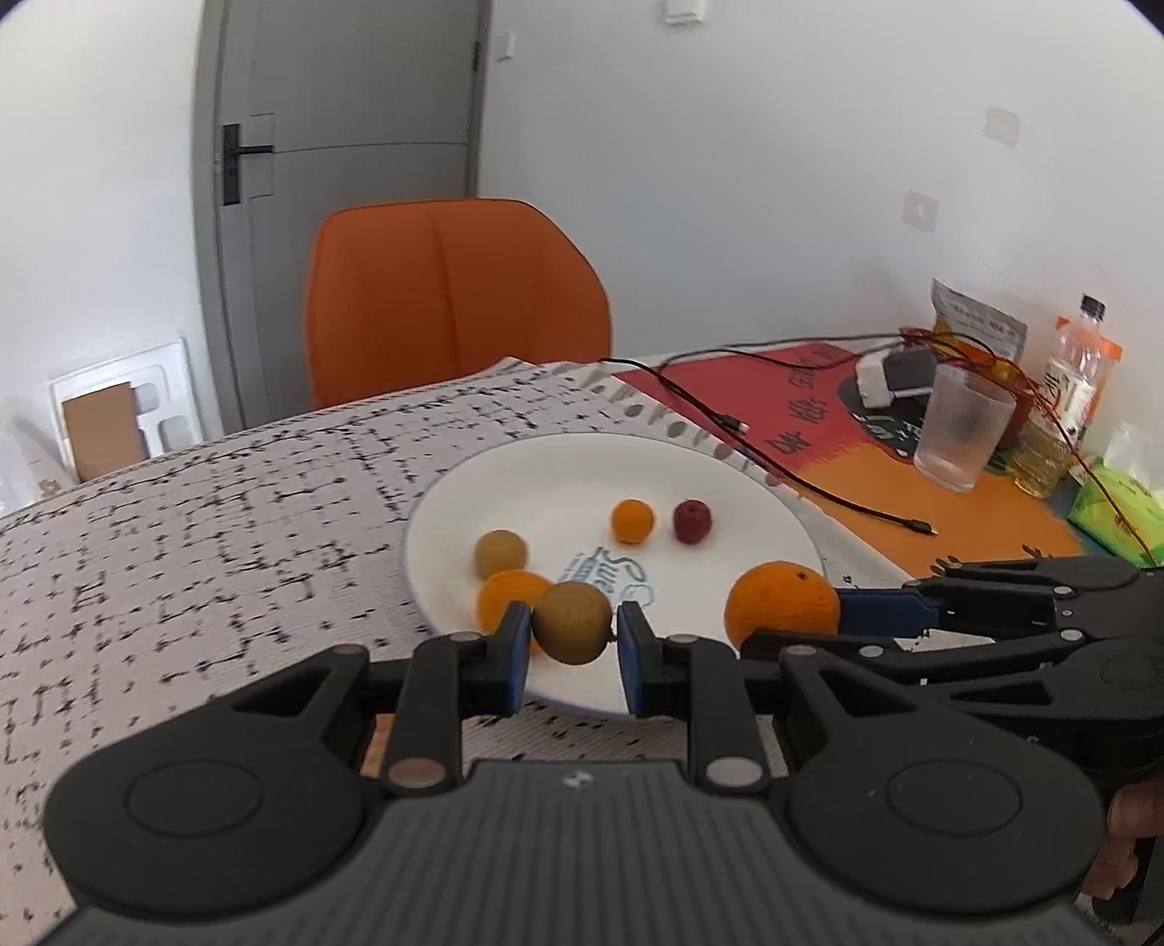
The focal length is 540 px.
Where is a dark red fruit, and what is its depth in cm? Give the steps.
Position in the image: (692, 517)
Edges: (692, 499), (692, 544)
Size in the image = 544 − 499 = 45 px
True size ≈ 2.6 cm
Depth = focal length × true size ÷ size in the image = 540 × 2.6 ÷ 45 = 31.2 cm
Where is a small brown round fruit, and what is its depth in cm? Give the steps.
Position in the image: (572, 615)
Edges: (572, 581), (572, 664)
Size in the image = 664 − 581 = 83 px
True size ≈ 2.2 cm
Depth = focal length × true size ÷ size in the image = 540 × 2.2 ÷ 83 = 14.3 cm
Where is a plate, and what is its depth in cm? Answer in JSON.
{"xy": [555, 487], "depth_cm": 32.2}
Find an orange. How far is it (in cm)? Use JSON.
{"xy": [778, 596], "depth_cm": 17.2}
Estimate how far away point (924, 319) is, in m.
0.668
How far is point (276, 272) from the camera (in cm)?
129.0
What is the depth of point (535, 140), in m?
1.257
